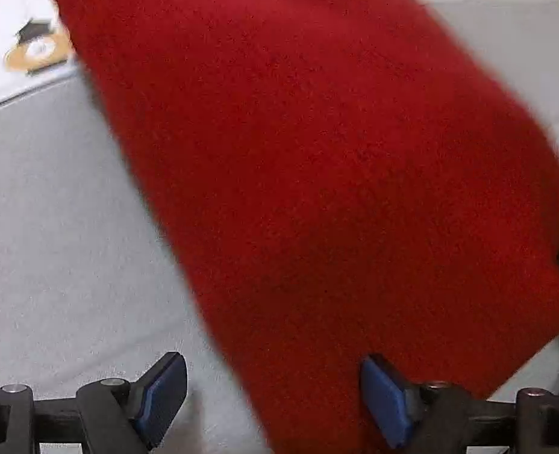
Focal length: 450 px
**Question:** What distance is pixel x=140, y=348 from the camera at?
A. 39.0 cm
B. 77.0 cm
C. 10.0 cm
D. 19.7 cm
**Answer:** D

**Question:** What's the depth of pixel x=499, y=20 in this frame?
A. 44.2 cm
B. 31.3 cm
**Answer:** A

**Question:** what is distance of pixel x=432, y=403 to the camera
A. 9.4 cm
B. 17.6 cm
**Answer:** A

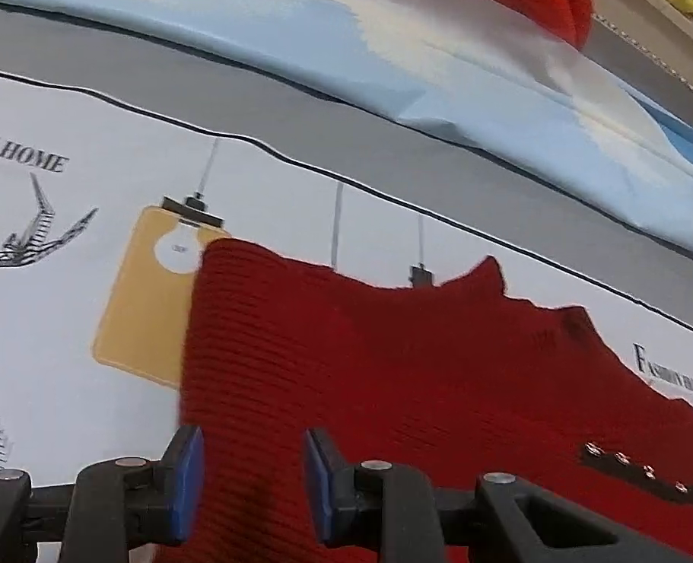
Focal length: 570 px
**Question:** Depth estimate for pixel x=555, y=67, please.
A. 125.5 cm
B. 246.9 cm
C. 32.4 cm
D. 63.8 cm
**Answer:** D

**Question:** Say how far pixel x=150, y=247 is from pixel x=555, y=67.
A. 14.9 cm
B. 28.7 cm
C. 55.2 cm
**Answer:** C

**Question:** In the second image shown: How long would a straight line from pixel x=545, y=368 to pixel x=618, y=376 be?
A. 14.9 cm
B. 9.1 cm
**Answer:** B

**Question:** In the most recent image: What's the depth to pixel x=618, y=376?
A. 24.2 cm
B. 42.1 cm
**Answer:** B

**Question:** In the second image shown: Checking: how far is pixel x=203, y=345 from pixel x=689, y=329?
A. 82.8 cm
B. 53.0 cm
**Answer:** B

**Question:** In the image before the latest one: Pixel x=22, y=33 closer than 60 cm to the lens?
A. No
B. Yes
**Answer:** B

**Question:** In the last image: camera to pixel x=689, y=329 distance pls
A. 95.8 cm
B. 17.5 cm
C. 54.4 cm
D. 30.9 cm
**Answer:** C

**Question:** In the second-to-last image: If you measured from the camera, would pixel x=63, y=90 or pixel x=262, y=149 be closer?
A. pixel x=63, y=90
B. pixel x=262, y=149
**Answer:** B

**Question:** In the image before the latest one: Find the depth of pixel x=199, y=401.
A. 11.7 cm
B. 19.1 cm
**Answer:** B

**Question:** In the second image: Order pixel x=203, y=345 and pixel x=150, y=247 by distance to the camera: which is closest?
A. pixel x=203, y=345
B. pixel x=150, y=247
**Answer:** A

